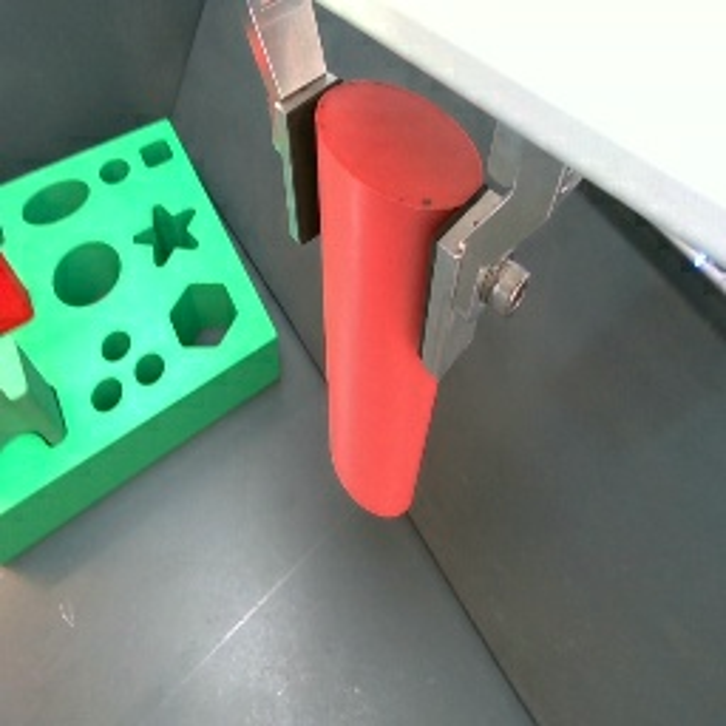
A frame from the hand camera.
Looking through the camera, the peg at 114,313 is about 34.7 cm away.
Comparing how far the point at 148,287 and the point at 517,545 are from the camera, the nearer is the point at 517,545.
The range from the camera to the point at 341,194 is 12.0 cm.
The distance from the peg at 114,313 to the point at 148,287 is 3.0 cm.
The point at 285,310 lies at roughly 42.1 cm from the camera.
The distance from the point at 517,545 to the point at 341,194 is 25.1 cm.
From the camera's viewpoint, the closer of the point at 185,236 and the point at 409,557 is the point at 409,557.
